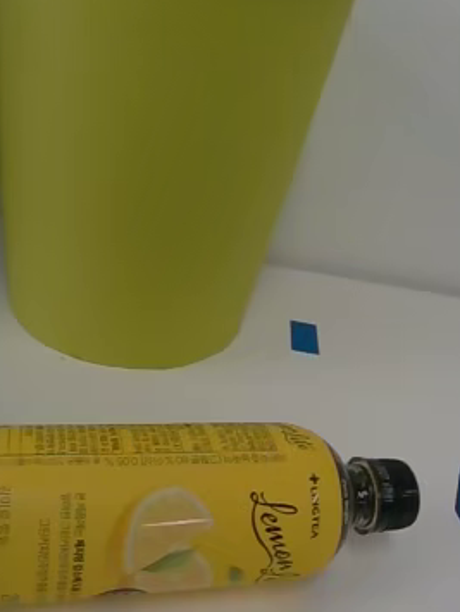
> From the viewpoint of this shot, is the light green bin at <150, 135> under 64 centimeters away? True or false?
True
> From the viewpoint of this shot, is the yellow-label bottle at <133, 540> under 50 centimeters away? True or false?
True
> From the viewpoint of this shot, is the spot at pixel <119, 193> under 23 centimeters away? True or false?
False
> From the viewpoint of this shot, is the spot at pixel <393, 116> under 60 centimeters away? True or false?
True
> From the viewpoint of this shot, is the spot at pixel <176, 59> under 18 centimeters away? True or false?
False
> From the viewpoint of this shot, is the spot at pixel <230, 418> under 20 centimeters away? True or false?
False
